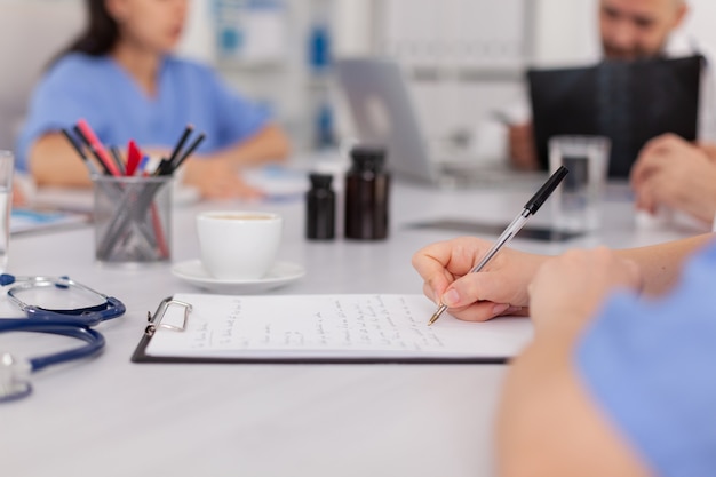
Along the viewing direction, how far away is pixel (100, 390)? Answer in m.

0.909 metres

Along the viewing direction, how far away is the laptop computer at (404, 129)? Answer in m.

2.033 metres

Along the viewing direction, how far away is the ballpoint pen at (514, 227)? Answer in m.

1.067 metres

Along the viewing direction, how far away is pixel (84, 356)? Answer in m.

0.950 metres

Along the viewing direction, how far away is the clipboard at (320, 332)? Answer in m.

1.016 metres

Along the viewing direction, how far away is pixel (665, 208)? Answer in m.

1.615 metres

